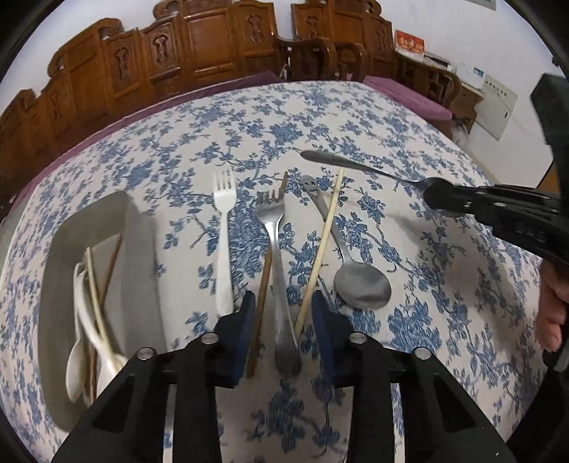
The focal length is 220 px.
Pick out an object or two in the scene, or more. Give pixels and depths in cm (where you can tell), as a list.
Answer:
- white plastic fork [224,228]: 19.3 cm
- smiley-face handle [350,267]: 17.4 cm
- pale bamboo chopstick [322,249]: 18.4 cm
- steel fork [276,256]: 17.9 cm
- slim steel spoon [359,167]
- rectangular grey metal tray [57,285]

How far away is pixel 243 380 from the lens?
129 millimetres

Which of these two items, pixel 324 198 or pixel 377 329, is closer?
pixel 377 329

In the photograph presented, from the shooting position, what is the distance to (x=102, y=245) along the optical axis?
188mm

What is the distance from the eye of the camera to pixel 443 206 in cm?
13.0

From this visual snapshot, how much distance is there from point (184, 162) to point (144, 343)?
9.37 inches

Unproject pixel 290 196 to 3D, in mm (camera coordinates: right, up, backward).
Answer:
(6, 47, -223)

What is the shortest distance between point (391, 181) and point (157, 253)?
27.3cm

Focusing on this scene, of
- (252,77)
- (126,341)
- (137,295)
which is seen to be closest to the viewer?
(126,341)

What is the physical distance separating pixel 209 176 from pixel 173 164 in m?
0.078

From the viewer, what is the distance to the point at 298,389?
12.5 cm

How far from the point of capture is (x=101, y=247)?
187 mm

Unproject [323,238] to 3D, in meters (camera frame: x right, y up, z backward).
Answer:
(0.035, 0.004, -0.193)

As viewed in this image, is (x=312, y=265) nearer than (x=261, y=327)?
No

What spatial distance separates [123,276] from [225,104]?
1.356 ft

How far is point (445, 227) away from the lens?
0.202 metres

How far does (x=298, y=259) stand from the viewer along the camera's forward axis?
18.3cm

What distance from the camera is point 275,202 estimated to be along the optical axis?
215 millimetres
